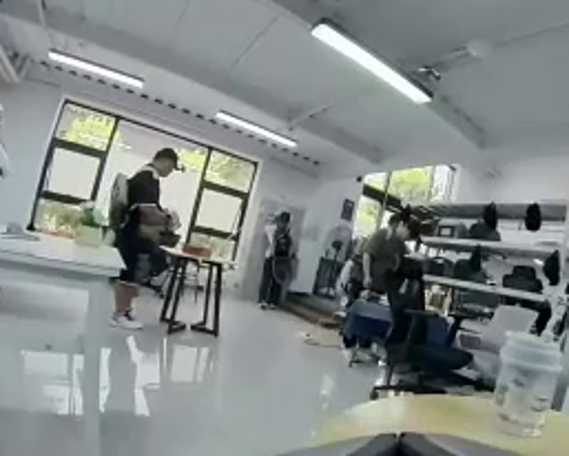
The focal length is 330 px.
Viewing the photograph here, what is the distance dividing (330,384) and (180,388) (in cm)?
117.7

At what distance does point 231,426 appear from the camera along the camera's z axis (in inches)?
69.20

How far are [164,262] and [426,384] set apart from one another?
3.84 m

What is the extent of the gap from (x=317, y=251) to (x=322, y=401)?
3.64m

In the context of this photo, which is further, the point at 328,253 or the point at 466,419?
the point at 328,253

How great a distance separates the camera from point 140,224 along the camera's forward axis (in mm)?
3020

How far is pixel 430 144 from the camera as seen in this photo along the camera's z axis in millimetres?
4461

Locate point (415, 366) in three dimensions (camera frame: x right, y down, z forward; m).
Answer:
(0.917, 1.024, 2.176)

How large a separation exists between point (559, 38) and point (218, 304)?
3834 millimetres

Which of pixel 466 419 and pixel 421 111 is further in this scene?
pixel 421 111

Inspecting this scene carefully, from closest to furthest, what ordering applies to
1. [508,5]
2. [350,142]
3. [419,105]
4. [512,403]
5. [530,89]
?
1. [512,403]
2. [508,5]
3. [530,89]
4. [419,105]
5. [350,142]

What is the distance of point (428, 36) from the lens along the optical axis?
247.5 centimetres

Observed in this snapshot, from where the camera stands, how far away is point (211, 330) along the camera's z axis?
3437 millimetres

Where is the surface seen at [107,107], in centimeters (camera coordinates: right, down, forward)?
(-281.7, -187.6, 526.0)

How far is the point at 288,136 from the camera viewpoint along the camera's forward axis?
5.11 m

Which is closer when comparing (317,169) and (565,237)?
(565,237)

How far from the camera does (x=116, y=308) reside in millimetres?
3164

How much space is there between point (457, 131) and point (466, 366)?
8.931ft

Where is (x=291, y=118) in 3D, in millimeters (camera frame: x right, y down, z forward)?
(52, -1508, 4673)

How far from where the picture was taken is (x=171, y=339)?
305.2cm

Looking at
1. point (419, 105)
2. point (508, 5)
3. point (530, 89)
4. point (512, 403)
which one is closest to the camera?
point (512, 403)

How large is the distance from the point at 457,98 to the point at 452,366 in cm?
277.4

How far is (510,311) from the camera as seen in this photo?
2285 millimetres
